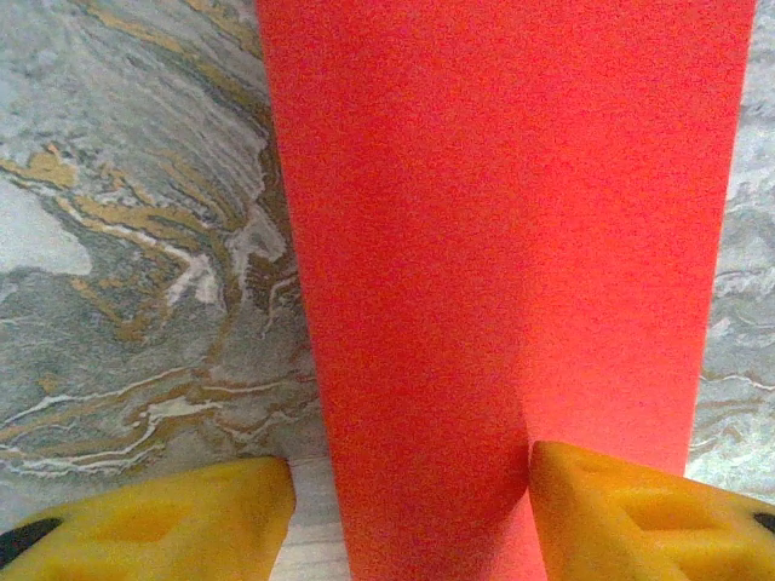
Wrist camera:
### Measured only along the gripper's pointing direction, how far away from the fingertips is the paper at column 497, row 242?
about 0.9 centimeters

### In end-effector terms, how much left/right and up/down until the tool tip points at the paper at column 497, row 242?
1.6 centimeters right / 4.4 centimeters up

